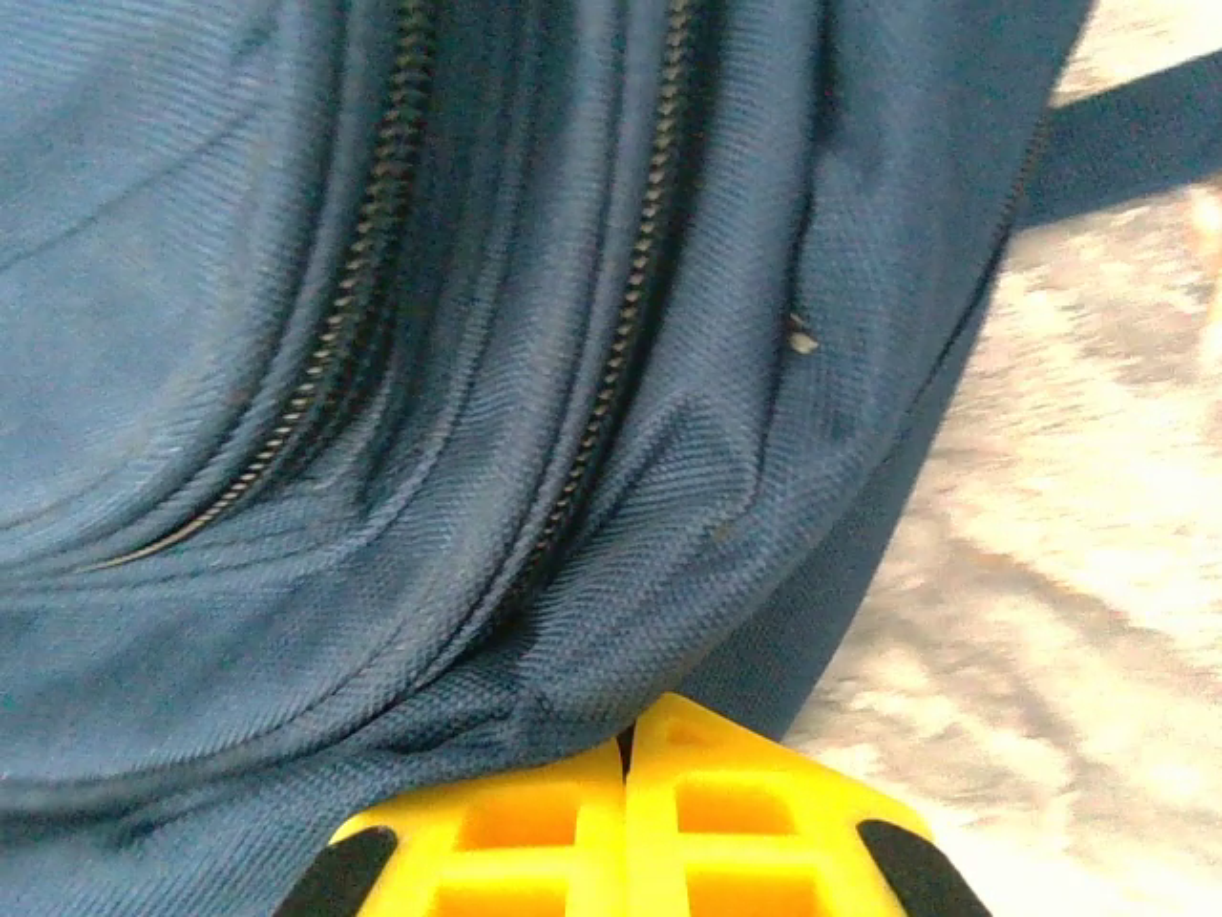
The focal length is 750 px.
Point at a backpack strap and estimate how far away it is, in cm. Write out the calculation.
Position in the image: (1127, 125)
Opposite edges: (1101, 92), (1136, 197)
Size in pixels = √((1136 − 1101)² + (197 − 92)²) = 111 px
Real size ≈ 2.0 cm
Depth = focal length × real size / size in pixels = 750 × 2.0 / 111 = 13.5 cm
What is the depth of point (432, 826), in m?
0.064
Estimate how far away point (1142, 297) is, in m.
0.131
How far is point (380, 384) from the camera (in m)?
0.074
